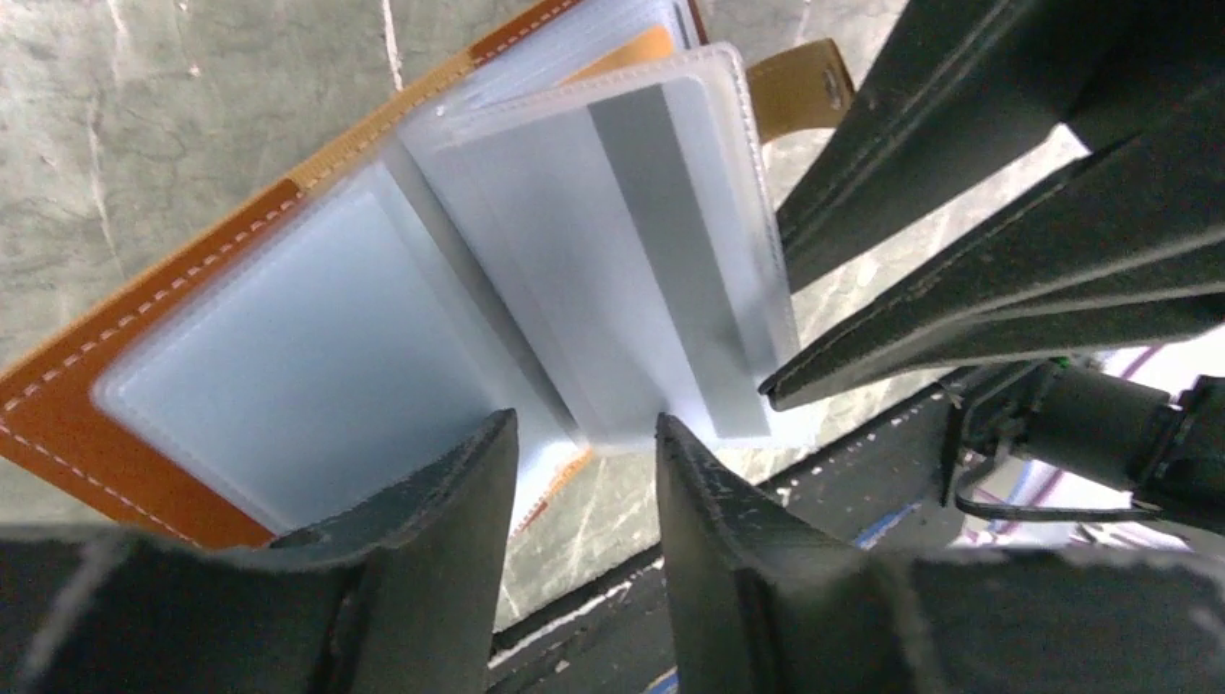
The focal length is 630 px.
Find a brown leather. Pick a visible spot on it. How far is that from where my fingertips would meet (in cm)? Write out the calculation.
Where the fingertips would meet: pixel (585, 424), depth: about 14.9 cm
Brown leather: pixel (802, 90), depth: about 14.8 cm
Ahead = object depth - fingertip depth = 14.8 - 14.9 = -0.1 cm
Right of the fingertips: about 5.2 cm
Down from the fingertips: about -8.0 cm
Straight-line distance = sqrt(ahead^2 + right^2 + down^2) = sqrt((-0.1)^2 + 5.2^2 + (-8.0)^2) = 9.5 cm
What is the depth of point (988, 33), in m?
0.086
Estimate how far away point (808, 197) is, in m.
0.110
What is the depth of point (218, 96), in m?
0.103
